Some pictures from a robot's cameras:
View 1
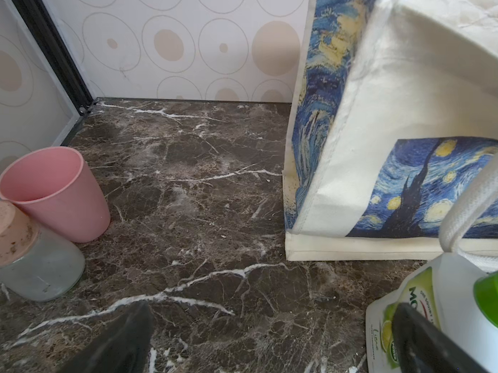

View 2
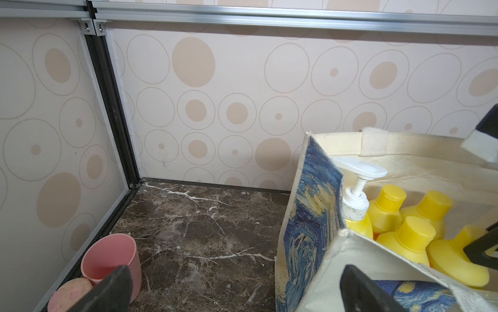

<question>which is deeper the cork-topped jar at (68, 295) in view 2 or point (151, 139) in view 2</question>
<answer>point (151, 139) in view 2</answer>
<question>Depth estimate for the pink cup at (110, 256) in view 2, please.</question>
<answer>approximately 34.7 cm</answer>
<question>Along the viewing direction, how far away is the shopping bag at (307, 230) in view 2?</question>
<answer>approximately 28.7 cm</answer>
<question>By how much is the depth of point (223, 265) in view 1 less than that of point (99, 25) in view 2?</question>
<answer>10.6 cm</answer>
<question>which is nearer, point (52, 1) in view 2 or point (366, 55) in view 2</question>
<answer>point (52, 1) in view 2</answer>
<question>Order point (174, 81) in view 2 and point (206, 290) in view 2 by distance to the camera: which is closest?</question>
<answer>point (206, 290) in view 2</answer>
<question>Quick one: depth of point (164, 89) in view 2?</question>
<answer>approximately 52.8 cm</answer>
